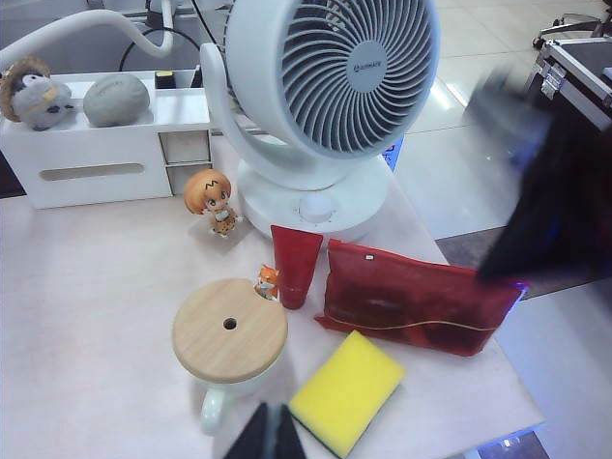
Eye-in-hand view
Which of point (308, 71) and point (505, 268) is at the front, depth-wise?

That's point (505, 268).

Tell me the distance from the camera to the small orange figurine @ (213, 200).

Somewhere near 51.7 cm.

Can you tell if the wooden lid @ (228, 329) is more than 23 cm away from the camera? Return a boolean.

True

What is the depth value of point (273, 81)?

Point (273, 81) sits about 38.0 cm away.

